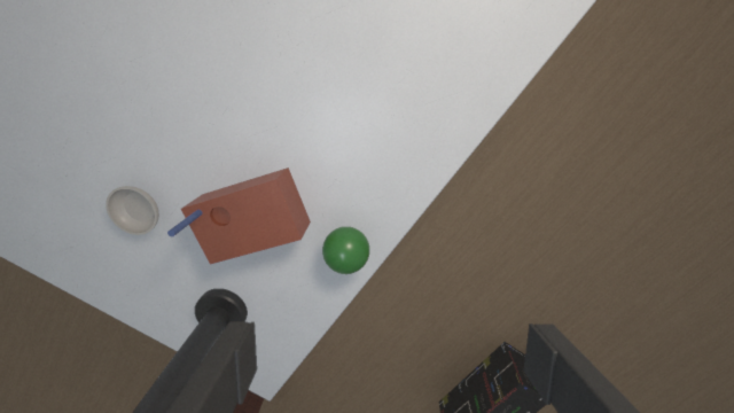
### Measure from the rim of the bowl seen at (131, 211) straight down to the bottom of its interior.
~2 centimeters.

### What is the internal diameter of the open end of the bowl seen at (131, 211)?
~8 centimeters.

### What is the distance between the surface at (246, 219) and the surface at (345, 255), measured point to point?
~15 centimeters.

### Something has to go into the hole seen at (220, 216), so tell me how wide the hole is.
~3 centimeters.

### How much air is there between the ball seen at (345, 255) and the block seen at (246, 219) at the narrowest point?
~3 centimeters.

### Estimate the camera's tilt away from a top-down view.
~22°.

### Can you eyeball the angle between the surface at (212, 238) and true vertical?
~90°.

